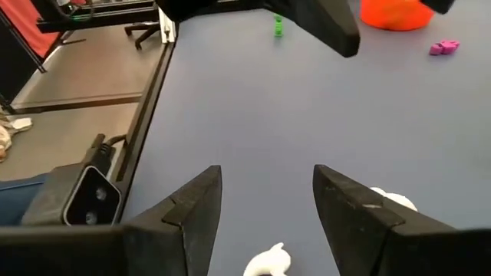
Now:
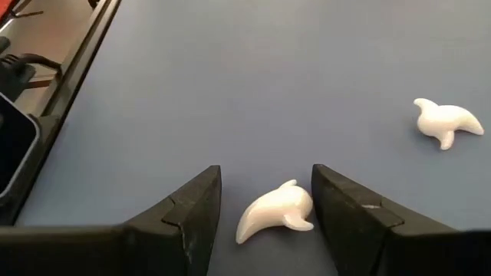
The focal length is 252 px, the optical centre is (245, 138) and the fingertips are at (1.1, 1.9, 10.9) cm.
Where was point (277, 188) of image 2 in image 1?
[269, 249]
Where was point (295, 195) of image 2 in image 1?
[281, 257]
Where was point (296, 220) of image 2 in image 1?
[278, 274]
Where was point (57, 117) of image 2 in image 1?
[128, 181]
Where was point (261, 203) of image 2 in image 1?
[256, 261]
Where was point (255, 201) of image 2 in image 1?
[252, 258]
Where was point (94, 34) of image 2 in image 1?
[148, 105]
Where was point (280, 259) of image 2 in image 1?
out of view
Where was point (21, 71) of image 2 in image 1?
[110, 153]
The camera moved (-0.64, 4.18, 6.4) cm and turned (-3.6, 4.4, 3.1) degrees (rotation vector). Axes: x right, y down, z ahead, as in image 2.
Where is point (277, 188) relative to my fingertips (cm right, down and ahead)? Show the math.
In image 1: (269, 249)
Lens distortion: small
With the camera's turn undone = (269, 249) rotated by (3.6, -4.4, -3.1) degrees = (255, 229)
Disparity in y = 229 - 188 = 41 px
Pixels from centre = 229 - 138 = 91 px
Depth = (focal length * move down - pixels from centre * move ahead) / disparity = (252 * 4.18 - 91 * 6.4) / 41 = (1053.36 - 582.4) / 41 = 470.96 / 41 = 11.5 cm
Right of the camera = (x - centre x) * depth / focal length = (277 - 245) * 11.5 / 252 = 1.5 cm
Down from the camera = (y - centre y) * depth / focal length = (188 - 138) * 11.5 / 252 = 2.3 cm
From the fingertips = (right, down, depth) - fingertips = (1.5, 2.3, 11.5) - (1.1, 1.9, 10.9) = (0.4, 0.4, 0.6) cm
Would the fingertips close on that exact spot? yes
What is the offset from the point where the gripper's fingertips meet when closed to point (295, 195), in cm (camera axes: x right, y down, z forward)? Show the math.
In image 1: (281, 257)
Lens distortion: small
With the camera's turn undone = (281, 257) rotated by (3.6, -4.4, -3.1) degrees = (266, 236)
Disparity in y = 236 - 195 = 41 px
Pixels from centre = 236 - 138 = 98 px
Depth = (focal length * move down - pixels from centre * move ahead) / disparity = (252 * 4.18 - 98 * 6.4) / 41 = (1053.36 - 627.2) / 41 = 426.16 / 41 = 10.4 cm
Right of the camera = (x - centre x) * depth / focal length = (295 - 245) * 10.4 / 252 = 2.1 cm
Down from the camera = (y - centre y) * depth / focal length = (195 - 138) * 10.4 / 252 = 2.4 cm
From the fingertips = (right, down, depth) - fingertips = (2.1, 2.4, 10.4) - (1.1, 1.9, 10.9) = (1.0, 0.5, -0.5) cm
Would the fingertips close on that exact spot? yes
